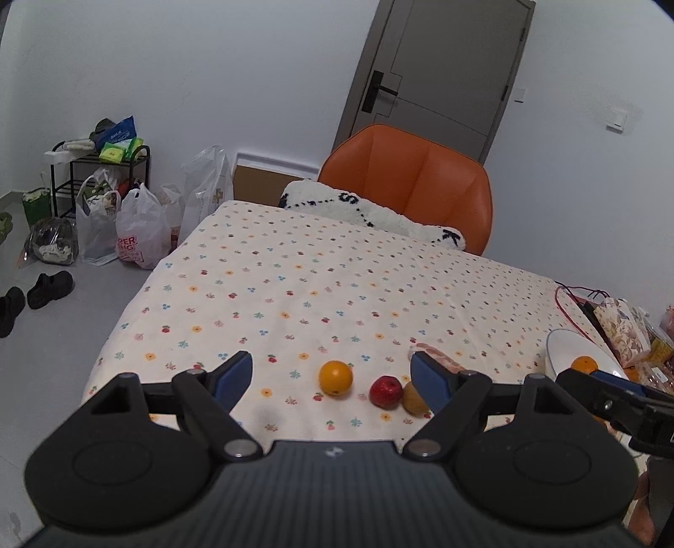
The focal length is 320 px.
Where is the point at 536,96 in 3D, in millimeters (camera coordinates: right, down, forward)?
(1069, -978, 1175)

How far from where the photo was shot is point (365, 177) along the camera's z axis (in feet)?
2.702

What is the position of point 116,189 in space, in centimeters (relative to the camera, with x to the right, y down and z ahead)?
(-112.5, -48.2, 128.7)

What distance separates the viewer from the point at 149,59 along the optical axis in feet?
3.700

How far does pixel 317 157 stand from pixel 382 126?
839 mm

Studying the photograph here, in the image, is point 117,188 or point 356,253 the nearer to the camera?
point 356,253

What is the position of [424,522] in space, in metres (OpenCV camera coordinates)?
(0.015, 0.039, 0.039)

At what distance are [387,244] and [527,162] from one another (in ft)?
4.323

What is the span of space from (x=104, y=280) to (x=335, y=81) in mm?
1490

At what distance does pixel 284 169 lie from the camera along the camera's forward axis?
5.144 feet

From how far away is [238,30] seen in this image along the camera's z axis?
1.138 m

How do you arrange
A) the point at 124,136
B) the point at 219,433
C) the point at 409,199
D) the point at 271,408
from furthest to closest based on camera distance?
the point at 124,136 → the point at 409,199 → the point at 271,408 → the point at 219,433

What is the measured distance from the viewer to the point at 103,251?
123.3cm

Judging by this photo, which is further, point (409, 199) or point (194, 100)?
point (194, 100)

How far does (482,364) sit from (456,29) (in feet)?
5.808

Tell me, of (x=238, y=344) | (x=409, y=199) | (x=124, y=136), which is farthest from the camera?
(x=124, y=136)

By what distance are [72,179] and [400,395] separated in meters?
2.103

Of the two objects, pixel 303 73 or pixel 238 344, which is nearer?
pixel 238 344

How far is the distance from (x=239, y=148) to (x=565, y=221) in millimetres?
1611

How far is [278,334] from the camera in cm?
25.8

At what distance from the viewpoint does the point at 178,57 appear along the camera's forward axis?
1.162 metres

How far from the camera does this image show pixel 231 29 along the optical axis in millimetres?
1126
